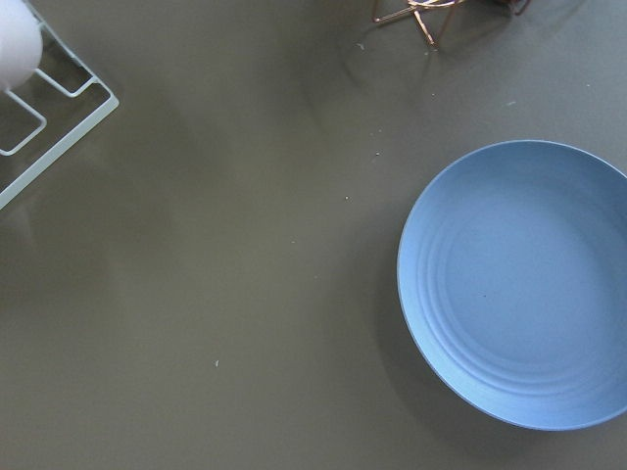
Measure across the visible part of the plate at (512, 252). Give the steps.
True size ≈ 21.9 cm
Edges: (512, 142), (512, 422)
Size in the image = 422 - 142 = 280 px
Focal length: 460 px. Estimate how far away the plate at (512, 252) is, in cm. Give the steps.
Distance from the camera = focal length * true size / size in the image = 460 * 21.9 / 280 = 36.0 cm
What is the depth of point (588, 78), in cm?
41.9
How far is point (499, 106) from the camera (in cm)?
41.2
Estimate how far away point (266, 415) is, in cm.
35.3
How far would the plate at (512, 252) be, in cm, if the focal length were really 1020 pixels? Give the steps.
Distance from the camera = focal length * true size / size in the image = 1020 * 21.9 / 280 = 79.8 cm
